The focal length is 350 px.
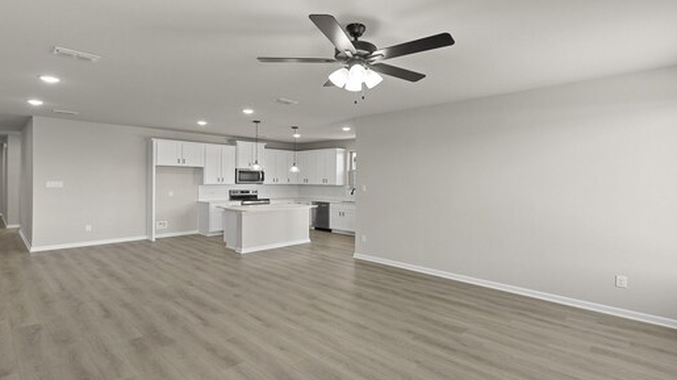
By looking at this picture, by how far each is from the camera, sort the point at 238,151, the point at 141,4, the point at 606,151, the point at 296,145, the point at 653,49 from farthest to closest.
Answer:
the point at 296,145
the point at 238,151
the point at 606,151
the point at 653,49
the point at 141,4

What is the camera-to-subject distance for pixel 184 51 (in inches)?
121

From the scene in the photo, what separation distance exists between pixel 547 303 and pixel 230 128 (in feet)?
21.3

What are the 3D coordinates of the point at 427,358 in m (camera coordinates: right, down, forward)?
(0.69, 1.30, 2.68)

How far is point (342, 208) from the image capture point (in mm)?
8751

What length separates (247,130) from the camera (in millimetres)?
7945

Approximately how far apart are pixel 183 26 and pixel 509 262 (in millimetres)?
4194

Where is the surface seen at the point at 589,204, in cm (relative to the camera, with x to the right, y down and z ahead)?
(269, 16, 368)

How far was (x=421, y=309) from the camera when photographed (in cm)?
370

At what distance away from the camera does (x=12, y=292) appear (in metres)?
4.22

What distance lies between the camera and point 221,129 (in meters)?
7.83

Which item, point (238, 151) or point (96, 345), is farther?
point (238, 151)

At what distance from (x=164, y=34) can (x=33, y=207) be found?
574 centimetres

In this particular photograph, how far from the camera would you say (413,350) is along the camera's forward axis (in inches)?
111

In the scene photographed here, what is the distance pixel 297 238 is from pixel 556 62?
557 cm

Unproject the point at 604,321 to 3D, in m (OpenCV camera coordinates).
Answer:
(2.62, 1.30, 3.37)

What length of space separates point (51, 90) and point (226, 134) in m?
4.30

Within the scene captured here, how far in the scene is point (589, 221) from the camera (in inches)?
145

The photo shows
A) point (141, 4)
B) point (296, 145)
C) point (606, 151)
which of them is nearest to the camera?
point (141, 4)

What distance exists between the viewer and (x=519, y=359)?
2657mm

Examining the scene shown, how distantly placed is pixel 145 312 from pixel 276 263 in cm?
228

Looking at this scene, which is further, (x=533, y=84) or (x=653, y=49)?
(x=533, y=84)
